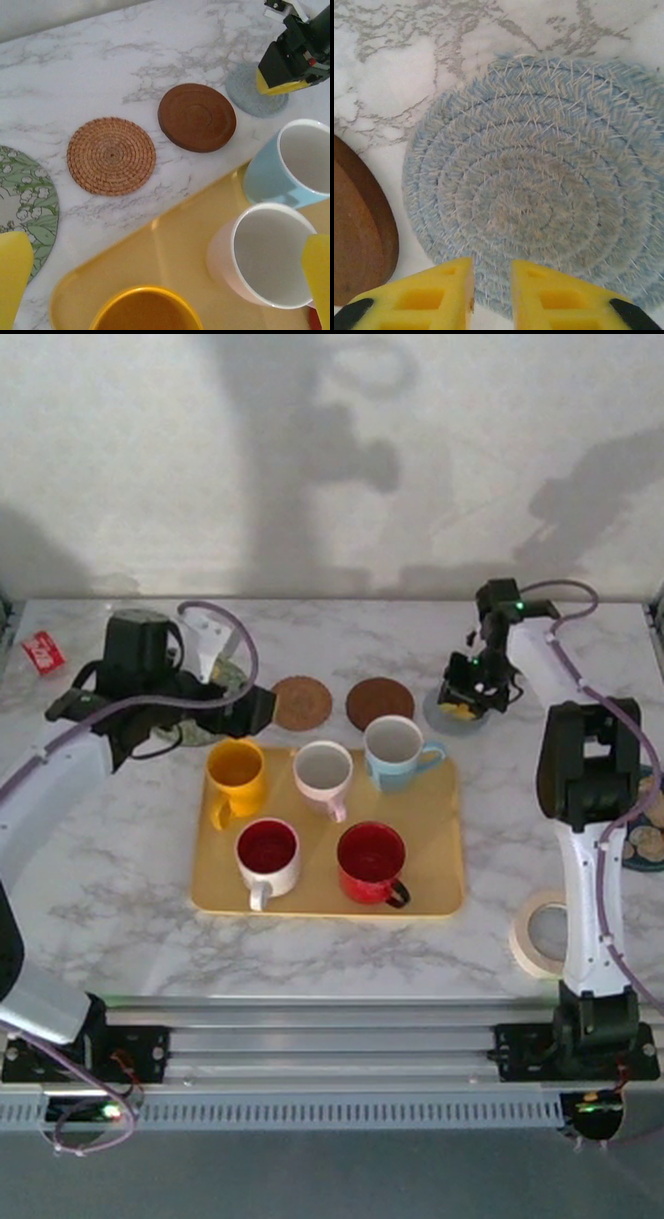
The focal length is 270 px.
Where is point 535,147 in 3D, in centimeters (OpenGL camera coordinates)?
(1.2, 0.5, -8.8)

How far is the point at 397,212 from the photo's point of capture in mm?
124

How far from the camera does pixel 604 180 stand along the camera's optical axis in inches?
3.31

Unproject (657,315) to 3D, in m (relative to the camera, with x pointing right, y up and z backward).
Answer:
(0.058, -0.055, -0.099)

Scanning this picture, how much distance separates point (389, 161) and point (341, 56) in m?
0.046

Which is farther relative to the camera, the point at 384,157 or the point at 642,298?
the point at 384,157

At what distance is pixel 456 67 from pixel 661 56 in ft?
0.197

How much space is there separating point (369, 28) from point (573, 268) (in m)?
0.114

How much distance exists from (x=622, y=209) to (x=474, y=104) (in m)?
0.058

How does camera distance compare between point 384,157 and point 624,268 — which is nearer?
point 624,268

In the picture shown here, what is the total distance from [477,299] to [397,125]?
8.4 centimetres

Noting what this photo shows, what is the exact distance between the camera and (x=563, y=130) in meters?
0.084

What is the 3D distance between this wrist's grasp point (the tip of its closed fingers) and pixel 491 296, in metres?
0.033

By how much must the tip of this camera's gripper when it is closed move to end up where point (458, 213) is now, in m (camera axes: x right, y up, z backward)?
(-0.014, 0.018, -0.014)

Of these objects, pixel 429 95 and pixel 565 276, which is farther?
pixel 429 95

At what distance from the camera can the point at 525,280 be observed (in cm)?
7.3

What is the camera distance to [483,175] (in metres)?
0.097

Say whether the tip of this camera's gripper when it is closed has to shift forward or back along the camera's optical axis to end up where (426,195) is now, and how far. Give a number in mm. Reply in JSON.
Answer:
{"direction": "forward", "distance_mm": 18}

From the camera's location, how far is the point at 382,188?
121mm

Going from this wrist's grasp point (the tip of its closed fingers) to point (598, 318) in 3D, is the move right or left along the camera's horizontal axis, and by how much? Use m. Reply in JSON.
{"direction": "right", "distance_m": 0.024}

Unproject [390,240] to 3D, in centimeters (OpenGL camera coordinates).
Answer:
(-5.1, -3.5, -12.3)

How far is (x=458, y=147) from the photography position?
0.098m

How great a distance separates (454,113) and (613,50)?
53 mm

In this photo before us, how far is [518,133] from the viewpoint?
0.291 ft

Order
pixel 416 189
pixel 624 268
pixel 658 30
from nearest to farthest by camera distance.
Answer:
1. pixel 658 30
2. pixel 624 268
3. pixel 416 189

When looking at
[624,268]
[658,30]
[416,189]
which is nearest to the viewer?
[658,30]

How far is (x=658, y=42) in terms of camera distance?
0.071 meters
